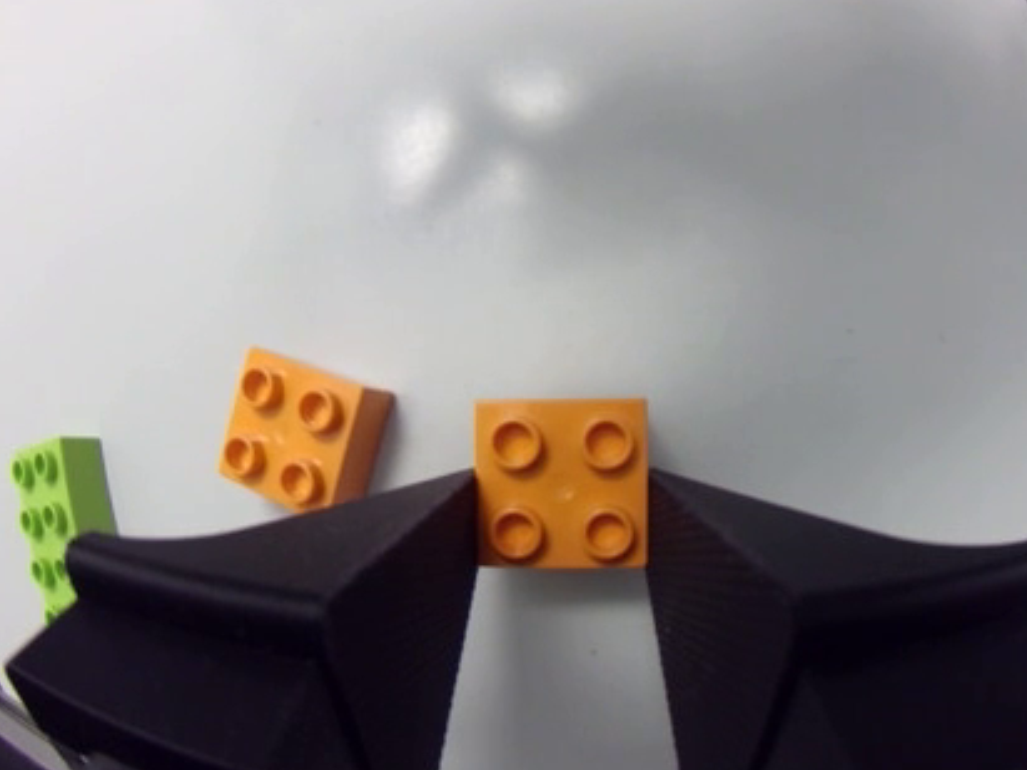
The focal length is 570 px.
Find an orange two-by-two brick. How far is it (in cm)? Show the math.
Pixel: (562, 454)
Edges: (560, 399), (560, 569)
Apparent span = 569 − 399 = 170 px
Actual span ≈ 3.2 cm
Depth = focal length × actual span / apparent span = 570 × 3.2 / 170 = 10.7 cm
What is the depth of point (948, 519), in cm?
11.6
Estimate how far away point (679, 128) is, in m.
0.14
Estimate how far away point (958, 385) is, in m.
0.12
